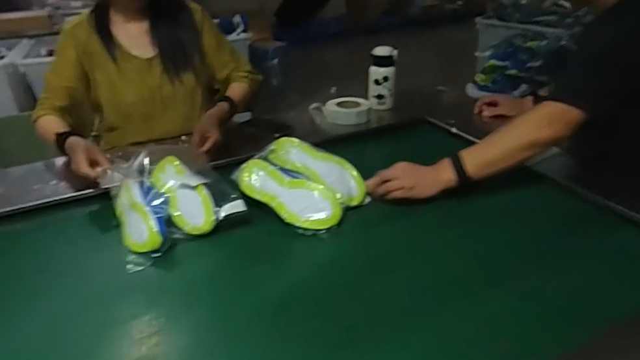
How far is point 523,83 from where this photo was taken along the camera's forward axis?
163.9cm

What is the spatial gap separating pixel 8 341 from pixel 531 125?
3.349 feet

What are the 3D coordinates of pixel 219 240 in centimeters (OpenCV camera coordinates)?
(-19.8, 11.8, 83.9)

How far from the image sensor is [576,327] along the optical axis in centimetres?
84.7

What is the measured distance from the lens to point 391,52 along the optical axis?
1.330m

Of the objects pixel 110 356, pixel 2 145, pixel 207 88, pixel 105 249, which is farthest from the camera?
pixel 2 145

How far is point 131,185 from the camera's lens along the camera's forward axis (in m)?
0.863

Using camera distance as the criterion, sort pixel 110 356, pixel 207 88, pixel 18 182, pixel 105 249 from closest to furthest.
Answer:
pixel 110 356, pixel 105 249, pixel 18 182, pixel 207 88

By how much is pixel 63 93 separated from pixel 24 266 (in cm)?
52.1

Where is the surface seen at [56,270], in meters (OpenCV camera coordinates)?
(-0.480, 0.165, 0.778)

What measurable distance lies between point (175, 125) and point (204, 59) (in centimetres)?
20.4

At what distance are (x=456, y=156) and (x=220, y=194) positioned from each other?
509 mm

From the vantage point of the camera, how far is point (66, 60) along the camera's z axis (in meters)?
1.086

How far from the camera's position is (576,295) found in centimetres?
84.8

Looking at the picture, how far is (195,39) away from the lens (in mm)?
1197

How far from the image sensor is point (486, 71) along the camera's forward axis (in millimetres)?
1766

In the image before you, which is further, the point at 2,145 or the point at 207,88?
the point at 2,145

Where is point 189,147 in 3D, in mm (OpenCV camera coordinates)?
(-323, -81, 1055)

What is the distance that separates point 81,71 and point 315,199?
740 mm

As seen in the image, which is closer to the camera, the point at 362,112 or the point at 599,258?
the point at 599,258

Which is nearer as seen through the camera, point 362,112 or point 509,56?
point 362,112

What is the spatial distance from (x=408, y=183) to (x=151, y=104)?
73.1 centimetres

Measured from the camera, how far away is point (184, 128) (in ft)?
3.966
